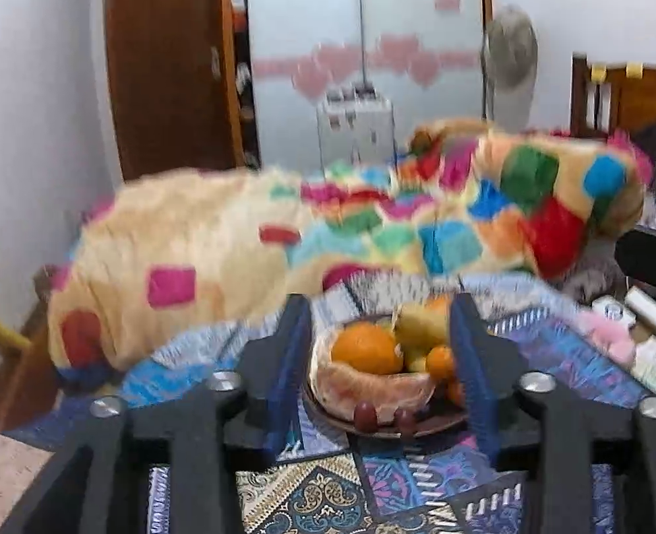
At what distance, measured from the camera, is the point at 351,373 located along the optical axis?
1.108 feet

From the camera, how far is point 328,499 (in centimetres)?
28.4

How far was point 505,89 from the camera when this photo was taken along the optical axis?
1.74 metres

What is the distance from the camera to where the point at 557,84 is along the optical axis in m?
1.57

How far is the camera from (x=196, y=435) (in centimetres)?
7.3

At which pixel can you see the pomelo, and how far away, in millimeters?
(375, 394), 332 millimeters

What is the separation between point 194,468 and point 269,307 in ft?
1.86

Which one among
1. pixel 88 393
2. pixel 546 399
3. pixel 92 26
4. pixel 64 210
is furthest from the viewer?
pixel 92 26

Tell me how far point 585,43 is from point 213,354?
6.000ft

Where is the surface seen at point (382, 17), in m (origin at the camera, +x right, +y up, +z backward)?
(0.264, 1.334, -1.874)

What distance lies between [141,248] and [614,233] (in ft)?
3.27

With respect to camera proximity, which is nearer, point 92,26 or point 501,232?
point 501,232

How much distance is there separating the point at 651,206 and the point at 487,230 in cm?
60.3

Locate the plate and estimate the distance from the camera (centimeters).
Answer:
(434, 425), 31.3 centimeters

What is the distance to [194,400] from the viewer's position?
0.272ft

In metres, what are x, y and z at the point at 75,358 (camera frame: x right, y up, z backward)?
(-0.469, -0.186, -0.633)

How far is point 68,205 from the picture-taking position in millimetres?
1877

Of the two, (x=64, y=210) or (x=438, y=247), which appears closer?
(x=438, y=247)

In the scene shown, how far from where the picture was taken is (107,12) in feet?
6.73
